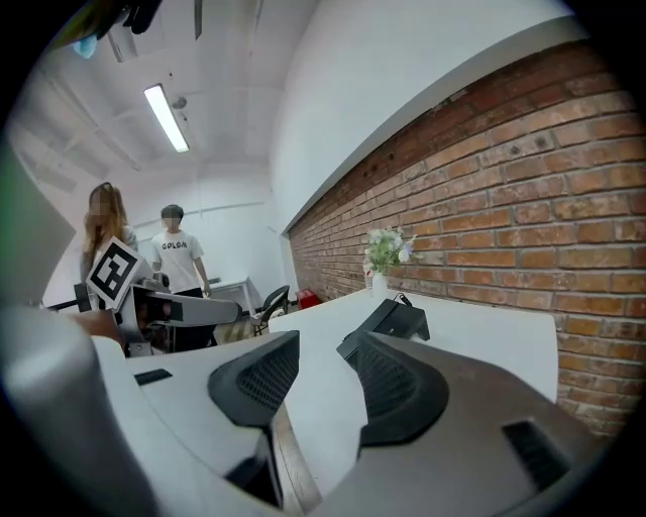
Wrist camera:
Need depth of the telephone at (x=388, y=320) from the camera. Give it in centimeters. 32.4 centimeters.
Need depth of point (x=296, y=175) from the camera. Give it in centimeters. 137.2 centimeters.
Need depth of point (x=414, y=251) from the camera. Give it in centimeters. 59.0 centimeters.
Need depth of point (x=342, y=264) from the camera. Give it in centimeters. 117.6 centimeters.
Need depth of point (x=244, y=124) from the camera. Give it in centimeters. 182.7 centimeters.
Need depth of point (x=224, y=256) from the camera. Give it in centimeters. 258.3 centimeters.
